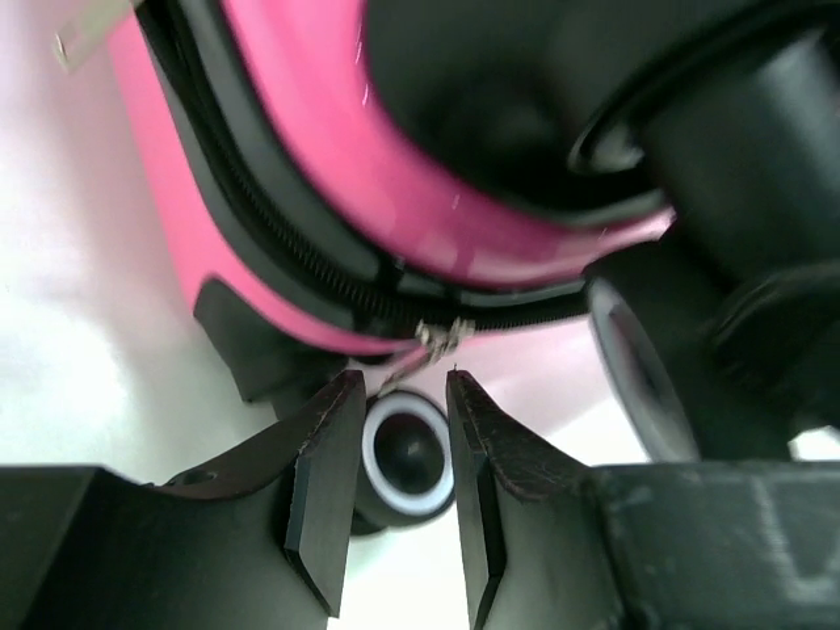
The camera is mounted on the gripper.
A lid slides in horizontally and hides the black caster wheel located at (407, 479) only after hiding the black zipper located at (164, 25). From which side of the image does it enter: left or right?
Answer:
Left.
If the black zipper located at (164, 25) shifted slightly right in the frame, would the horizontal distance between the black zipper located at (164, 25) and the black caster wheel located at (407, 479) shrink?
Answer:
Yes.
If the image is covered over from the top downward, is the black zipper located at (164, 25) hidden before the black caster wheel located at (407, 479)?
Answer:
Yes.
